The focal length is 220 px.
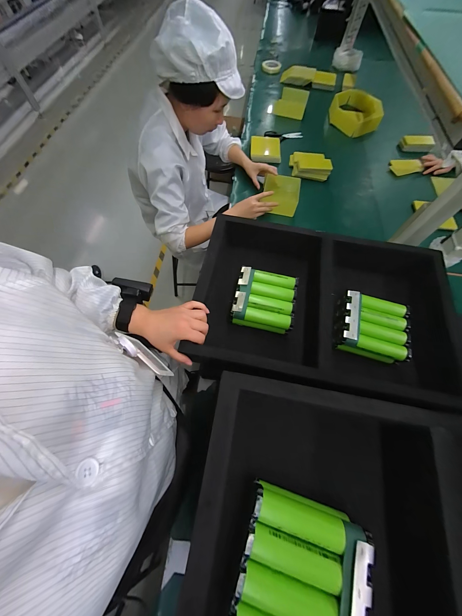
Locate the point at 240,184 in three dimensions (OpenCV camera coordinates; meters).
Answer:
(0.044, -0.553, 0.980)

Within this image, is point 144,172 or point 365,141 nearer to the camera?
point 144,172

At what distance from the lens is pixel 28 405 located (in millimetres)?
169

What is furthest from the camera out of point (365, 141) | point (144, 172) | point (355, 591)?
point (365, 141)

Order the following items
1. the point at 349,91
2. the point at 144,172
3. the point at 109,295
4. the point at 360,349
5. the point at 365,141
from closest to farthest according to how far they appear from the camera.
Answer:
the point at 109,295, the point at 360,349, the point at 144,172, the point at 365,141, the point at 349,91

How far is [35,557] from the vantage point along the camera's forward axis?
0.508 ft

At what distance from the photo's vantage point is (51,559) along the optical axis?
0.527ft

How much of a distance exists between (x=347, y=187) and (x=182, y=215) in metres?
0.777

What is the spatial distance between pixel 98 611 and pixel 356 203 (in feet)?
4.272

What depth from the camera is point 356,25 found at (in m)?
1.468

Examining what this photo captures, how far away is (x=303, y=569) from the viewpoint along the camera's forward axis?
245 millimetres

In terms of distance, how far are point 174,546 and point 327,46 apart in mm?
2818

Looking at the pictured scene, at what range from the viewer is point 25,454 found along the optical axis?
0.480 ft

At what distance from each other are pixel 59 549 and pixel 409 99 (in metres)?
2.573

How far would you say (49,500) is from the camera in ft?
0.534

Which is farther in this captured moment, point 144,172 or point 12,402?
point 144,172

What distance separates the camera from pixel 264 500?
0.269 metres

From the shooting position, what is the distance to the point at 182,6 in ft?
1.838

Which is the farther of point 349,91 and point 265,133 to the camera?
point 349,91

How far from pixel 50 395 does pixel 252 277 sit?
42.7 cm

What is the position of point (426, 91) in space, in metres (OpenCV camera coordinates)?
(0.483, -0.534, 0.539)

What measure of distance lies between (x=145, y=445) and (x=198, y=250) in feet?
3.000

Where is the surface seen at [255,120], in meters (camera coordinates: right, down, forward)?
(0.131, -1.017, 1.188)
